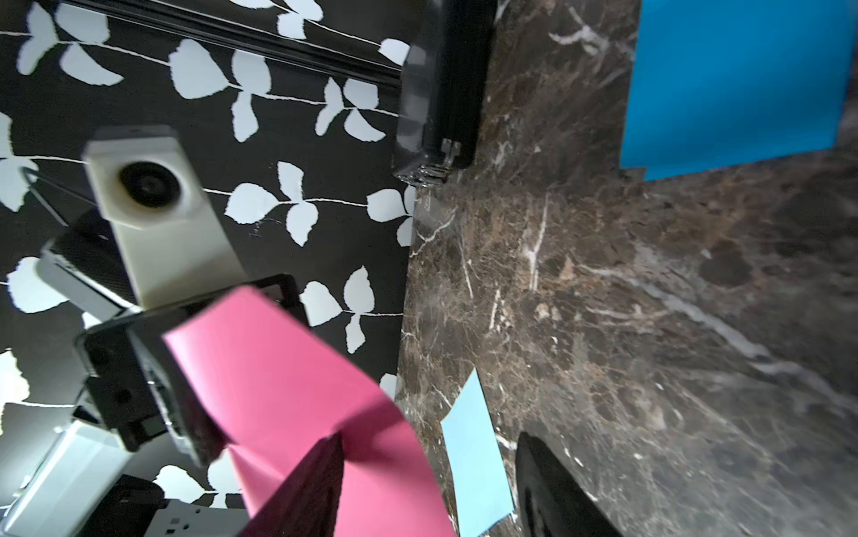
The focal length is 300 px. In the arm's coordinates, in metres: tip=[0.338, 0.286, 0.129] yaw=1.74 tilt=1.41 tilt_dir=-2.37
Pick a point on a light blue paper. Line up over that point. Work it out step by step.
Light blue paper: at (478, 466)
Where the gripper would land: (426, 447)
Offset right in the image ≈ -0.212 m (as if seen from straight overhead; perspective puts the point's pixel right of the landing spot)
Offset up in the image ≈ -0.013 m
Image right, in the arm's axes = (cos(yaw), sin(yaw)) = (cos(1.74), sin(1.74)) = (-0.168, 0.986)
Image up, in the arm's axes = (-sin(yaw), cos(yaw)) = (-0.986, -0.168)
Move = offset right · image right + offset up · image up = -0.212 · (-0.168, 0.986) + (-0.013) · (-0.986, -0.168) = (0.048, -0.207) m
Target = tip + move = (0.338, 0.286) + (0.048, -0.207) = (0.386, 0.079) m
Distance to move = √(0.048² + (-0.207)²) = 0.212 m
Lined up already (within 0.02 m)? 0.212 ≥ 0.02, so no
